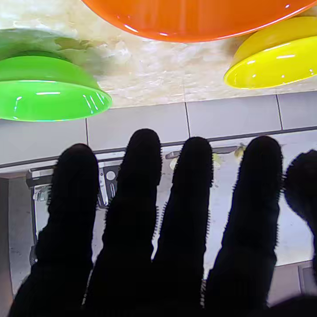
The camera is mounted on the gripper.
is the orange bowl located at (195,18) nearer to camera compared to point (184,85) Yes
please estimate depth for point (307,123)
Give it in meters. Approximately 0.603 meters
Give the depth of point (8,178) relative to the camera. Give it in meters. Approximately 0.529 meters
Estimate the distance between the camera and point (158,102). Give it in meters. Approximately 0.551 meters
